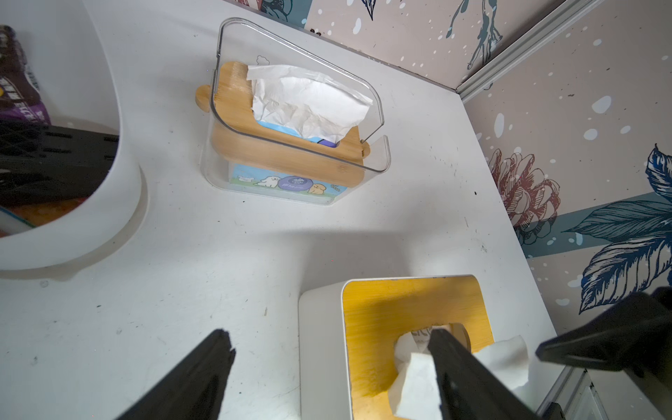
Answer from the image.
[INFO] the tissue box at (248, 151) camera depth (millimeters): 204
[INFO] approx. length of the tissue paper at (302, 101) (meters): 0.12
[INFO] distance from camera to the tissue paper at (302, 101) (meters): 0.23
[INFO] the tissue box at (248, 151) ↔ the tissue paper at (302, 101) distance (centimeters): 7
